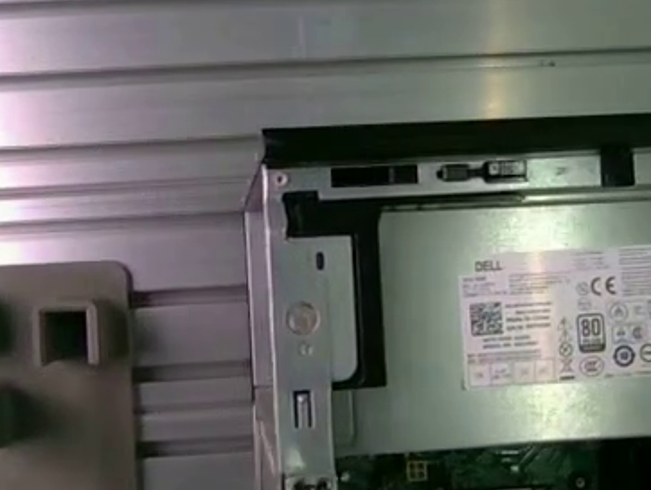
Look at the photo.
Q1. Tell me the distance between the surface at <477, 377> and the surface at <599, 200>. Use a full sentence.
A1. Going straight from the surface at <477, 377> to the surface at <599, 200> covers 2.7 in.

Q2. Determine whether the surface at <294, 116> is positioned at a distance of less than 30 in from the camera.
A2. yes

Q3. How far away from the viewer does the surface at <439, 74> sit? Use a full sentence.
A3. The surface at <439, 74> lies at roughly 15.7 in from the camera.

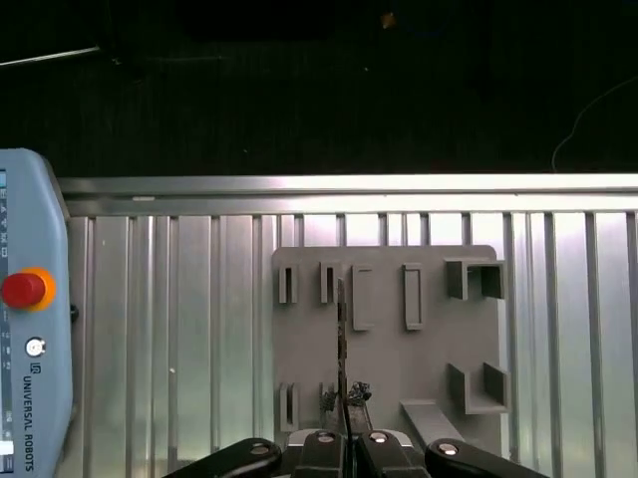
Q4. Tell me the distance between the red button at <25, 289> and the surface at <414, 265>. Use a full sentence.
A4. Going straight from the red button at <25, 289> to the surface at <414, 265> covers 12.7 in.

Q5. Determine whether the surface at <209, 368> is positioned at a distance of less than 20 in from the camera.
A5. yes

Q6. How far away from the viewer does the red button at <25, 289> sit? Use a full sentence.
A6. The red button at <25, 289> lies at roughly 12.4 in from the camera.

